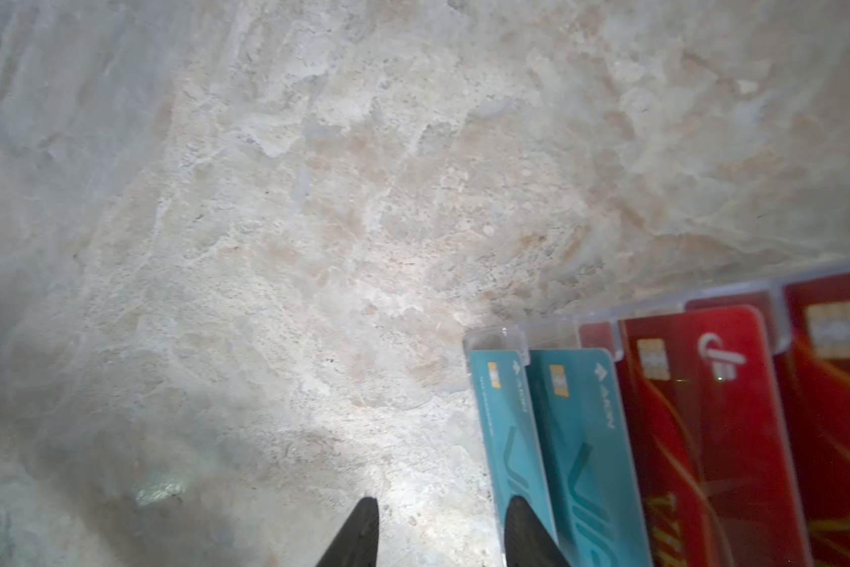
In which direction, left or right, would the teal cards @ <582, 458> travel across the frame if it were brought toward the middle?
[1] right
[2] left
Answer:
[2] left
If I poke the red cards @ <703, 442> on its left side, will it slide toward the centre of the photo?
[1] yes
[2] no
Answer:
[2] no
Pulling the teal cards @ <582, 458> to centre it in the picture: is the trailing edge its right or left side?
[1] right
[2] left
Answer:
[1] right
